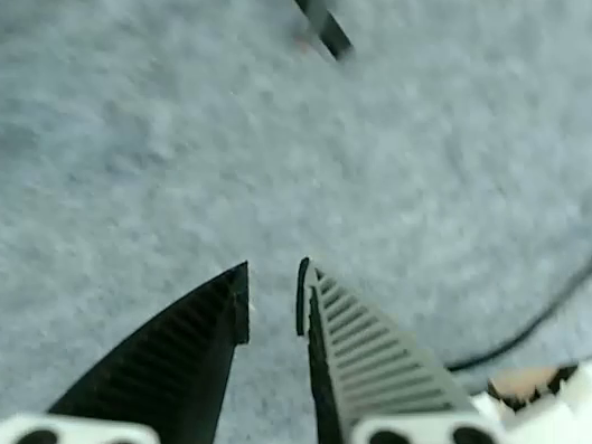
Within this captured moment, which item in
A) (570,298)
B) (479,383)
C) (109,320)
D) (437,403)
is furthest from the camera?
(479,383)

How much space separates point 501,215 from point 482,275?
2.9 cm

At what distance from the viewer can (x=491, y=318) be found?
21.5 centimetres

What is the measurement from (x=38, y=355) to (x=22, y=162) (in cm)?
8.1

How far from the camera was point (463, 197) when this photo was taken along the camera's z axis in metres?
0.174

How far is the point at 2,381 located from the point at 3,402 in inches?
0.48

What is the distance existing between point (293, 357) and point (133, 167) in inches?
4.12

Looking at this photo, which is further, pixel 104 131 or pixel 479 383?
pixel 479 383

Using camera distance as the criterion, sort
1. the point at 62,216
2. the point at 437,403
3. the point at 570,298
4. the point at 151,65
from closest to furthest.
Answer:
the point at 437,403 < the point at 151,65 < the point at 62,216 < the point at 570,298

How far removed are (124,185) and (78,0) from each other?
2.06 inches

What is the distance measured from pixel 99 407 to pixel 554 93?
0.149 metres

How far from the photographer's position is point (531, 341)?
0.227 meters

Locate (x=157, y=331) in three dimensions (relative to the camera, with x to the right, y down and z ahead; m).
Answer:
(-0.028, 0.022, 0.101)

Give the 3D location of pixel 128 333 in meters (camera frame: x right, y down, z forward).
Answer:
(-0.062, 0.041, 0.186)

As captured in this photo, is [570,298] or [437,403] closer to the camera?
[437,403]

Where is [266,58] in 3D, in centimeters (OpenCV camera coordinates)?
(-0.8, -4.4, 13.3)

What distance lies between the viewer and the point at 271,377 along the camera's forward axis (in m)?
0.213

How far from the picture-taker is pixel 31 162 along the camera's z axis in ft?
0.458

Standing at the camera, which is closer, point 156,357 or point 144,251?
point 156,357

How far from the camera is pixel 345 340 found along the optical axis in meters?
0.099

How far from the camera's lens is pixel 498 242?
19.0cm

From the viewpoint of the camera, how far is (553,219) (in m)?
0.188

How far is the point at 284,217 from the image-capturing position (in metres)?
0.165
